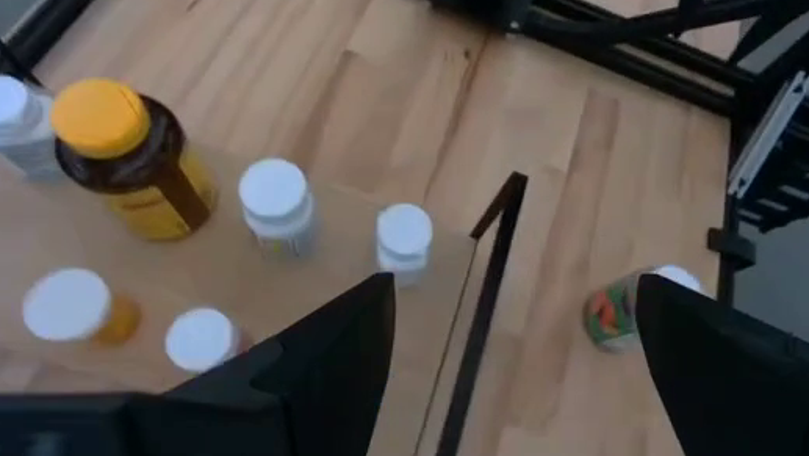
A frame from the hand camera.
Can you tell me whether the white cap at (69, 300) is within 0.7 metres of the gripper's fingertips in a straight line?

yes

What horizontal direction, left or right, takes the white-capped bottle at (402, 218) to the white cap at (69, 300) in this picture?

left

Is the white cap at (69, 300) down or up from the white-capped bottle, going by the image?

down

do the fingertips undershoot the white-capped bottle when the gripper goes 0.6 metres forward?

no

